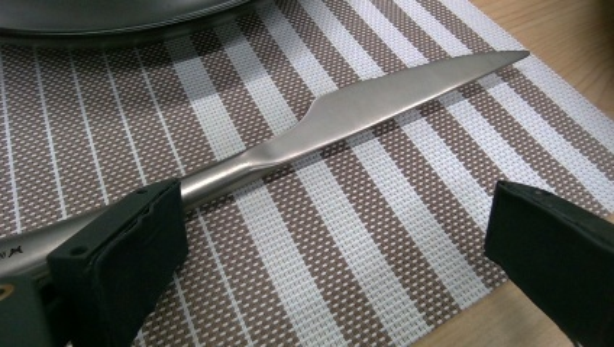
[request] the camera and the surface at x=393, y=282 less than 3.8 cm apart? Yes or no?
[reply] No.
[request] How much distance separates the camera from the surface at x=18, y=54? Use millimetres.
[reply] 131 mm or so.
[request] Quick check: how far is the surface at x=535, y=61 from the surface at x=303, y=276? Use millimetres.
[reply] It's about 143 mm.
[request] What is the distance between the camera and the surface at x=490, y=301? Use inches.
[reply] Its depth is about 3.7 in.
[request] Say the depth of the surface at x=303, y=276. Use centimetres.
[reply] I'd say 9.4 cm.
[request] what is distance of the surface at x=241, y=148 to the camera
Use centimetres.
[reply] That's 11.4 cm.
